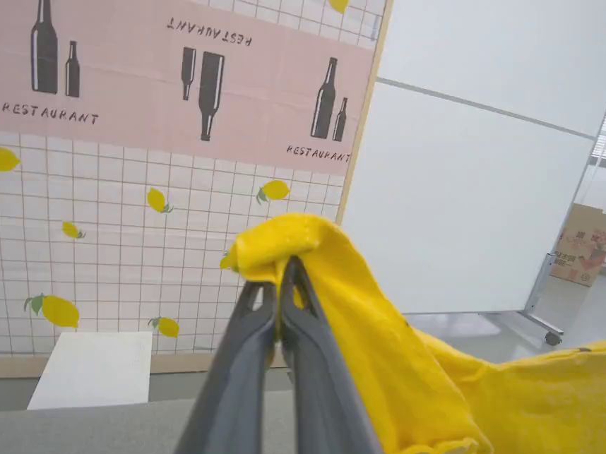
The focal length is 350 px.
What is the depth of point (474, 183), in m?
1.249
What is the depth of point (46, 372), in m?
0.749
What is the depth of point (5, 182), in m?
0.718
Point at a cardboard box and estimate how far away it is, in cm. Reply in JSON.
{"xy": [592, 227], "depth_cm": 214.5}
